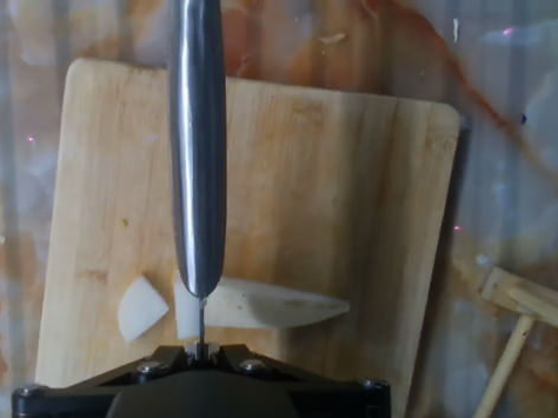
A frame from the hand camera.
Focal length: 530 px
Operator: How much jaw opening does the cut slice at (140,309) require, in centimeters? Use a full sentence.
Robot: The width of the cut slice at (140,309) is 3.1 cm.
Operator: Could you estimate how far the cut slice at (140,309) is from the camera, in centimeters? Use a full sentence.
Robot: The distance from the camera to the cut slice at (140,309) is 32.8 cm.
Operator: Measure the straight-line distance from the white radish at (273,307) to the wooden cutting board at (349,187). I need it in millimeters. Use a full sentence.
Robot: Measured in 3D, the distance from the white radish at (273,307) to the wooden cutting board at (349,187) is 85 mm.
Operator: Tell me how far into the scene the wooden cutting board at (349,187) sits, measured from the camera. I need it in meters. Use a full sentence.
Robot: From the viewpoint of this photo, the wooden cutting board at (349,187) is 0.319 m away.
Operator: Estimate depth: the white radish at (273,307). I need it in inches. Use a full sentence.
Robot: The white radish at (273,307) sits 12.4 in from the camera.
